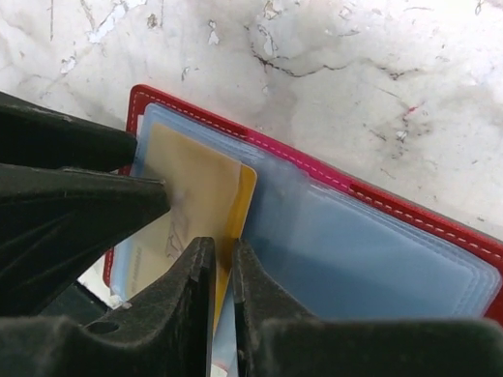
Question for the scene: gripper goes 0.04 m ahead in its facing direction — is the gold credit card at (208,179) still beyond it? nope
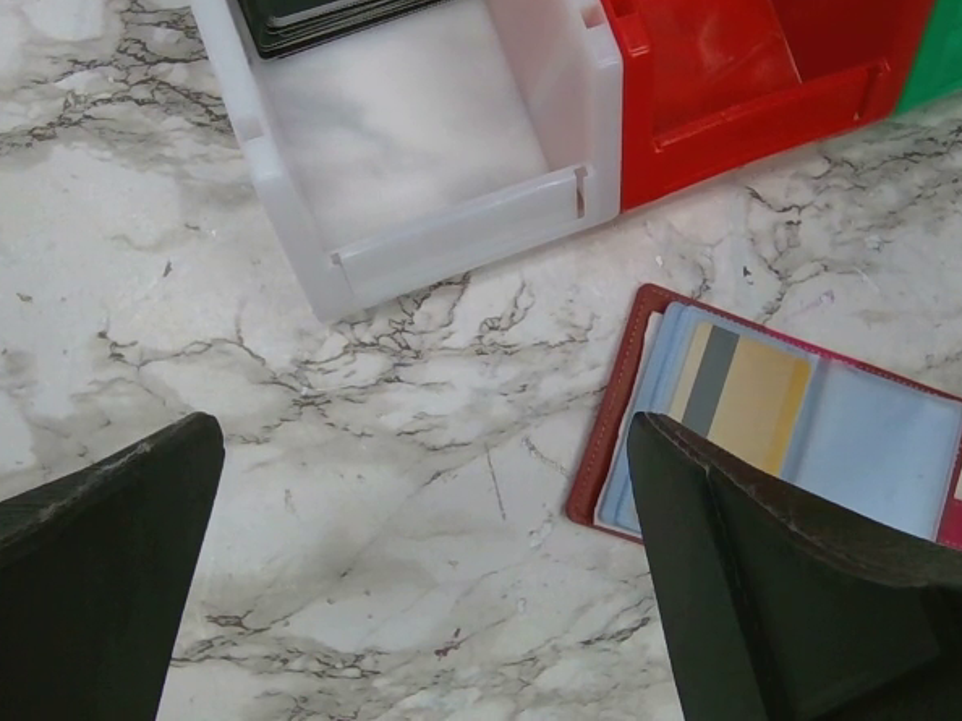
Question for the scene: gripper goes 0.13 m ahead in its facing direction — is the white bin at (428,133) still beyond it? yep
